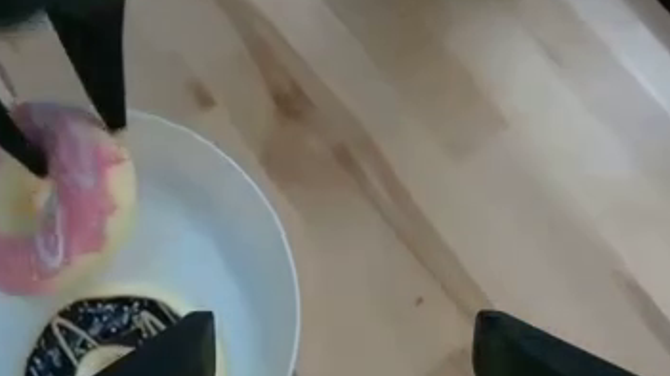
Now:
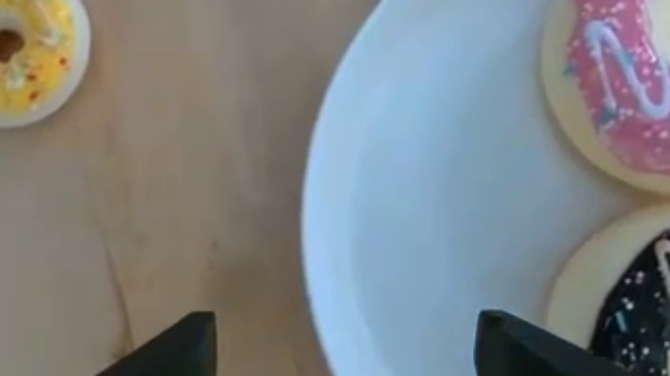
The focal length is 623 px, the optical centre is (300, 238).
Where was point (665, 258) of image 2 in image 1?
[57, 327]
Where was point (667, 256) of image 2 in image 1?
[58, 326]
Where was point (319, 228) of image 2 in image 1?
out of view
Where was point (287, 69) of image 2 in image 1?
out of view
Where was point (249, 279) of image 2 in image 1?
out of view
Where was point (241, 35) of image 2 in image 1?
out of view
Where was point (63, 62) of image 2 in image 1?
out of view
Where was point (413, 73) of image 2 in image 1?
out of view
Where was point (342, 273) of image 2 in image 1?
out of view
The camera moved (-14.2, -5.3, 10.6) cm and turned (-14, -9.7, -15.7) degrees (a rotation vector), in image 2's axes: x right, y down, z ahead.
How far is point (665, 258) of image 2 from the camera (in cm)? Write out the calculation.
Match in image 1: (57, 327)
Lens distortion: small
With the camera's turn undone = (57, 327) rotated by (14, 9.7, 15.7) degrees = (176, 123)
Shift in x = 176 - 665 = -489 px
Pixels from centre = 176 - 300 = -124 px
Depth = (focal length × move right - pixels from centre × move ahead) / shift = (623 × (-14.2) - (-124) × 10.6) / (-489) = (-8846.6 - (-1314.4)) / (-489) = -7532.2 / (-489) = 15.4 cm
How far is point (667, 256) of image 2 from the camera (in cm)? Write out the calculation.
Match in image 1: (58, 326)
Lens distortion: small
With the camera's turn undone = (58, 326) rotated by (14, 9.7, 15.7) degrees = (177, 122)
Shift in x = 177 - 667 = -490 px
Pixels from centre = 177 - 300 = -123 px
Depth = (focal length × move right - pixels from centre × move ahead) / shift = (623 × (-14.2) - (-123) × 10.6) / (-490) = (-8846.6 - (-1303.8)) / (-490) = -7542.8 / (-490) = 15.4 cm
